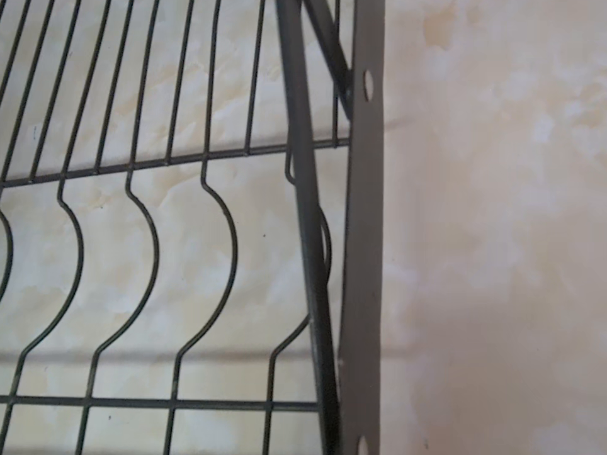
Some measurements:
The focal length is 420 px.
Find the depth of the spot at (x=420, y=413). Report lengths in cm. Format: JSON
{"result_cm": 13.4}
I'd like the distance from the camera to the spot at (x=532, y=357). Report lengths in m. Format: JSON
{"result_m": 0.130}
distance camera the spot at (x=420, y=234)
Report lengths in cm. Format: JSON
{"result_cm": 15.8}
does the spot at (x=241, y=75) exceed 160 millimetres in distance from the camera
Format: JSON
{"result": true}
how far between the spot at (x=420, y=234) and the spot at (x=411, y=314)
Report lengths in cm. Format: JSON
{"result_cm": 3.0}
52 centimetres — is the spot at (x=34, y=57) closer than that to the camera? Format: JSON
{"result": true}
